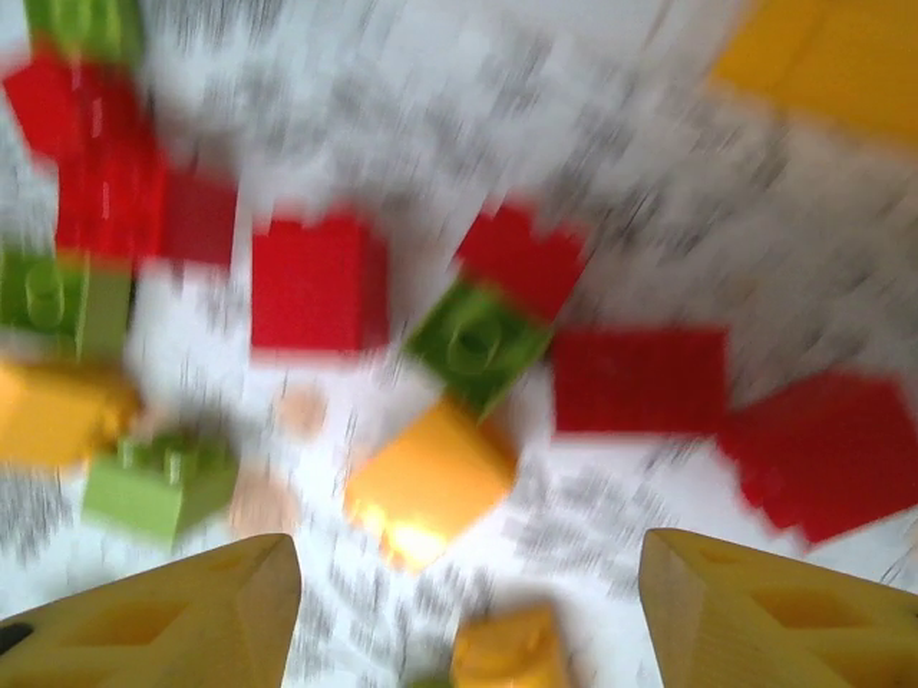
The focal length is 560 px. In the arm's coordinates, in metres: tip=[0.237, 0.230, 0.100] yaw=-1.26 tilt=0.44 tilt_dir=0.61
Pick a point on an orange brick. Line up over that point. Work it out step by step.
Orange brick: at (428, 480)
Spot straight below the gripper: (495, 473)
Gap right in the image ≈ -0.018 m
Gap up in the image ≈ -0.003 m
Image right, in the arm's axes = (cos(yaw), sin(yaw)) = (cos(-1.26), sin(-1.26)) = (0.306, -0.952)
Image up, in the arm's axes = (-sin(yaw), cos(yaw)) = (0.952, 0.306)
Move = gap right × image right + gap up × image up = -0.018 × (0.306, -0.952) + (-0.003) × (0.952, 0.306) = (-0.008, 0.016) m
New position = tip + move = (0.237, 0.230) + (-0.008, 0.016) = (0.229, 0.246) m
Distance to move = √((-0.008)² + 0.016²) = 0.018 m
Lined up to begin with (within 0.02 m)? 0.018 < 0.02, so yes
